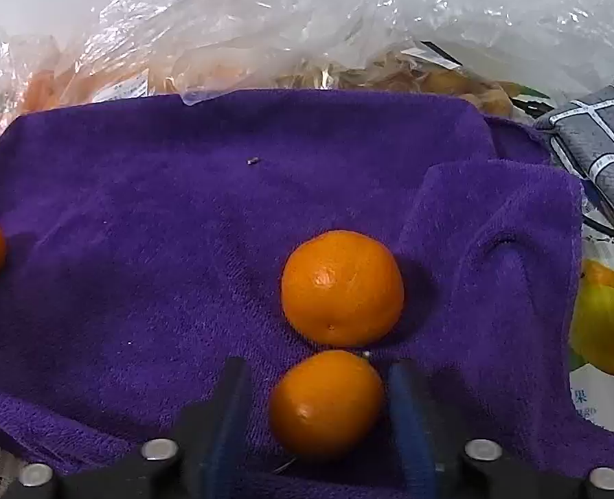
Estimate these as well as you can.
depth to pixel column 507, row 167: 5.7 inches
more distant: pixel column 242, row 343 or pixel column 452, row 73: pixel column 452, row 73
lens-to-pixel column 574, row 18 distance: 6.7 inches
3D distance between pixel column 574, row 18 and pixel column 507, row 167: 4.8 inches
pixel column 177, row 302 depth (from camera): 6.9 inches
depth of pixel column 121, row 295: 7.1 inches
